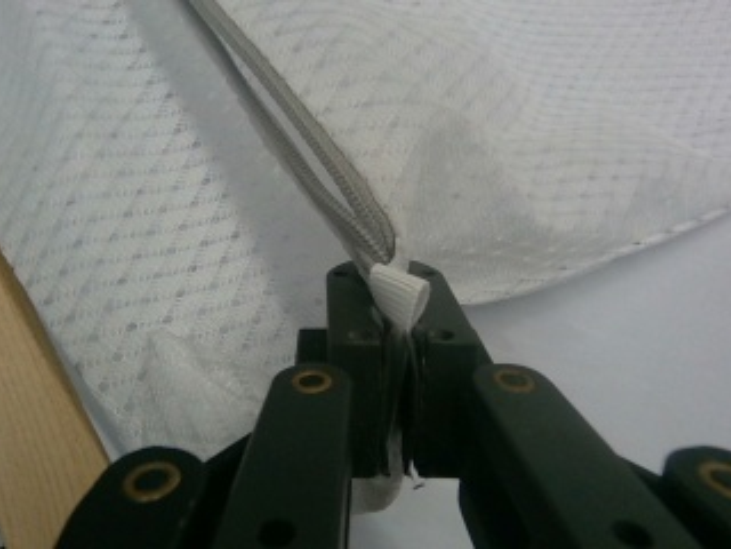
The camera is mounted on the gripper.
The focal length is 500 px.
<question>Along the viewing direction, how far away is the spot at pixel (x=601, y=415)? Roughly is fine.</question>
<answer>It's 14 cm away.</answer>
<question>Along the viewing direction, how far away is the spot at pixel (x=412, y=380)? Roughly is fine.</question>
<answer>It's 8 cm away.</answer>
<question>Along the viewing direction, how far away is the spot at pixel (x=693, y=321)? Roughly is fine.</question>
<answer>It's 15 cm away.</answer>
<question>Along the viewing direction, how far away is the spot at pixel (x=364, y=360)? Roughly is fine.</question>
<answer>It's 8 cm away.</answer>
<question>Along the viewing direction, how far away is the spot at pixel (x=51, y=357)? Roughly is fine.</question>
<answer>It's 14 cm away.</answer>
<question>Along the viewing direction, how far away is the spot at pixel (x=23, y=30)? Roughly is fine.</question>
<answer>It's 16 cm away.</answer>
